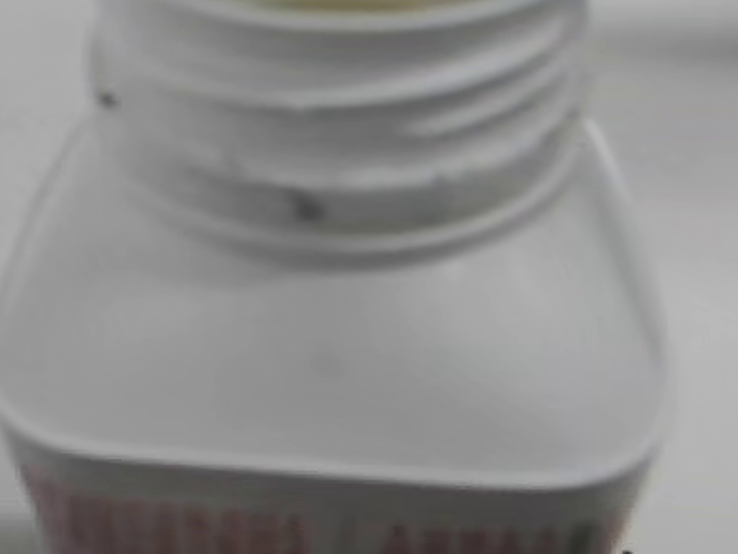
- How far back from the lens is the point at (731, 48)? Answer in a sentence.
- The estimated depth of the point at (731, 48) from the camera is 297 millimeters.
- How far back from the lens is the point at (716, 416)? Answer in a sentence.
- The estimated depth of the point at (716, 416) from the camera is 182 millimeters.
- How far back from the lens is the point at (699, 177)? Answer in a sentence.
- The estimated depth of the point at (699, 177) from the camera is 243 millimeters.
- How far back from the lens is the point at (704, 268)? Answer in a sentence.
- The estimated depth of the point at (704, 268) from the camera is 216 millimeters.
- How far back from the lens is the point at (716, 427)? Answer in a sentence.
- The estimated depth of the point at (716, 427) from the camera is 180 millimeters.
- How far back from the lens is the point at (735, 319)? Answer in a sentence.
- The estimated depth of the point at (735, 319) from the camera is 203 millimeters.
